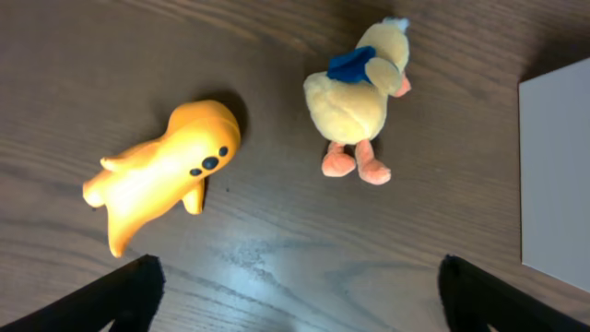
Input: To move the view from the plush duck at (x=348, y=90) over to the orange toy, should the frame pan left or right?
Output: left
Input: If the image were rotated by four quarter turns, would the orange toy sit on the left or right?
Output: left
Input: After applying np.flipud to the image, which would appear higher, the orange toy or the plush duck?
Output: the orange toy
